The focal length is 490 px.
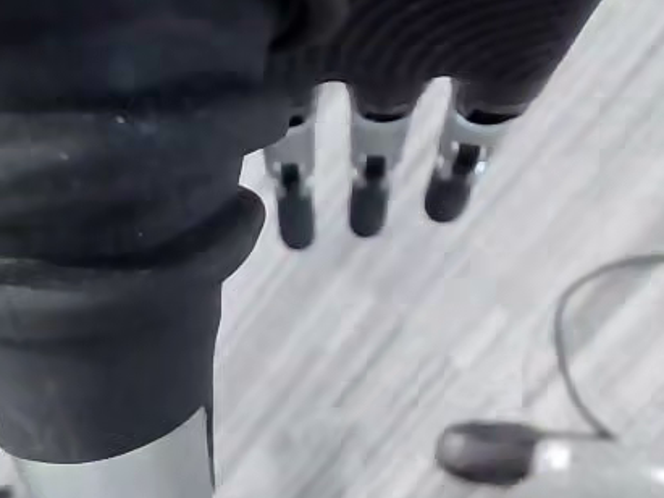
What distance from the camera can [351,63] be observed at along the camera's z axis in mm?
92

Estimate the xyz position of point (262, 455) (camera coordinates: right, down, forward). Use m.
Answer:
(-0.093, 0.275, 0.622)

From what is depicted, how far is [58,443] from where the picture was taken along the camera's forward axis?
59mm

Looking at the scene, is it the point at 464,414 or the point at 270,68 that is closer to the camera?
the point at 270,68

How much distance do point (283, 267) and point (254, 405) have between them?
0.623 ft

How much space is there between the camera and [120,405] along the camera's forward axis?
5.9cm

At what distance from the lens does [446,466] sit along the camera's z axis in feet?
1.753

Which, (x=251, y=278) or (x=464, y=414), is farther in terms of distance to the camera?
(x=251, y=278)

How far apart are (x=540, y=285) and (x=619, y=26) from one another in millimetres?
290

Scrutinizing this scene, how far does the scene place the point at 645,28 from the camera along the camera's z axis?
54.3 cm

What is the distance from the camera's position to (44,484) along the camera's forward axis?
0.061 m

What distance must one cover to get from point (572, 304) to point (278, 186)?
1.526 ft

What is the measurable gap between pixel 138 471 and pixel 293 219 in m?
0.109

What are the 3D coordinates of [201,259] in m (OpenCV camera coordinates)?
(-0.016, 0.001, 0.059)

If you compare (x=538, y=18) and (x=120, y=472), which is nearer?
(x=120, y=472)

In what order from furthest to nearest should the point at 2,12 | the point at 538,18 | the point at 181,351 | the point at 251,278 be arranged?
1. the point at 251,278
2. the point at 538,18
3. the point at 181,351
4. the point at 2,12

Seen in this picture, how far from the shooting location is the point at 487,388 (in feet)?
1.756

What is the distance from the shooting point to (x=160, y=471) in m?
0.065

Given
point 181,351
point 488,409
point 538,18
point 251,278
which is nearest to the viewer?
point 181,351

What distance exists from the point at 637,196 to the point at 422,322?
0.855ft

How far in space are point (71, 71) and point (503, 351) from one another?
553mm

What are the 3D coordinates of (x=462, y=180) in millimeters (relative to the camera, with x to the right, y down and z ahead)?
(44, -22, 166)

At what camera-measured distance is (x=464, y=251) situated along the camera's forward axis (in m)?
0.570
